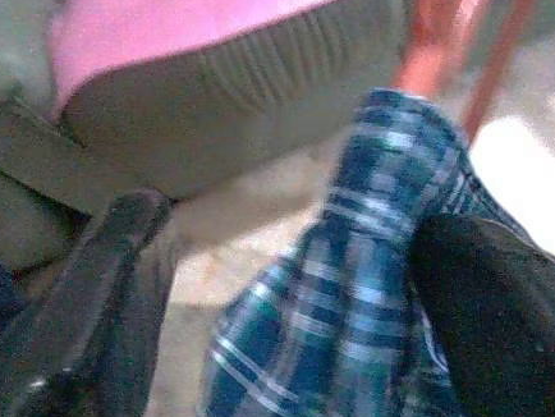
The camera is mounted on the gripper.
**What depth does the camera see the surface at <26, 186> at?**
roughly 37.4 in

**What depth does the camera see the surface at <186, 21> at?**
roughly 29.7 in

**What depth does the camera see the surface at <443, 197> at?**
roughly 3.9 in

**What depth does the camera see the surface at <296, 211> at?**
roughly 40.5 in

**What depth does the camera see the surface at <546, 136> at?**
roughly 37.5 in

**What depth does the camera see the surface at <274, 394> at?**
roughly 3.9 in

